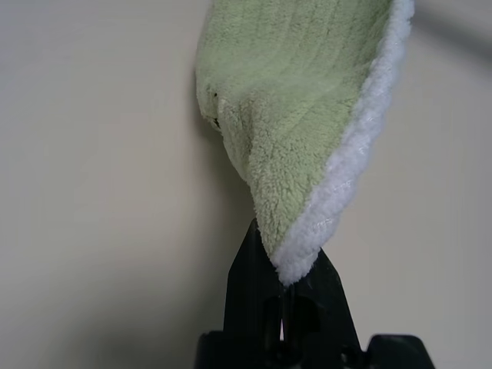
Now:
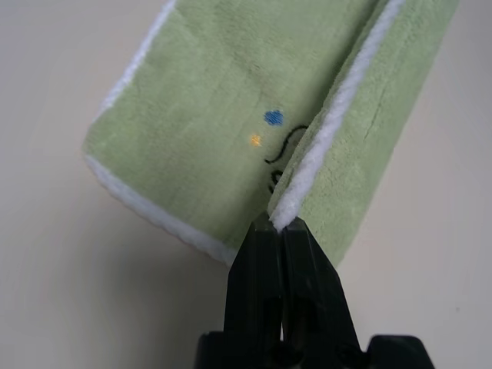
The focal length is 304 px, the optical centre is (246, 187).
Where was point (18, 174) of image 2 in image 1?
out of view
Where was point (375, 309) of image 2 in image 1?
out of view
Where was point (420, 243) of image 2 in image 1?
out of view
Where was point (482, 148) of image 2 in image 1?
out of view
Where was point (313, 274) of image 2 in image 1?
on the gripper
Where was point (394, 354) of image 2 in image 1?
on the gripper
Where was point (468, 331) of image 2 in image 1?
out of view
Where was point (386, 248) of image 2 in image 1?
out of view
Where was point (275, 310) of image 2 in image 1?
on the gripper
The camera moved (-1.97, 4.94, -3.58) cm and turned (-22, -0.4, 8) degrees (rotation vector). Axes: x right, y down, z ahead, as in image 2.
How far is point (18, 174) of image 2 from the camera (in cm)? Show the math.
Match in image 1: out of view, so can't triangulate
Depth by eye ≈ 16.5 cm
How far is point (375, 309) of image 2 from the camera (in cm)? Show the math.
Match in image 1: out of view, so can't triangulate
Depth by eye ≈ 15.9 cm
